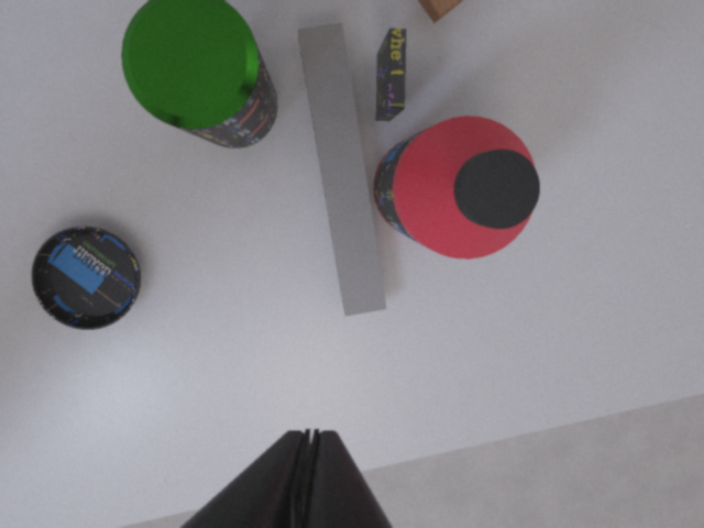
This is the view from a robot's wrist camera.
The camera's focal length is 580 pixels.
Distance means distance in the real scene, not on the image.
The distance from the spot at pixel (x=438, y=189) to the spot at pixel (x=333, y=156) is 12 cm.
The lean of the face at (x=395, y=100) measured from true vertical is 89°.
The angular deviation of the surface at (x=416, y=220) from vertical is 32°.
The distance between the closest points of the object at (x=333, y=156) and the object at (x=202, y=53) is 2 cm.
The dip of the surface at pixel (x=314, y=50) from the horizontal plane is 0°.
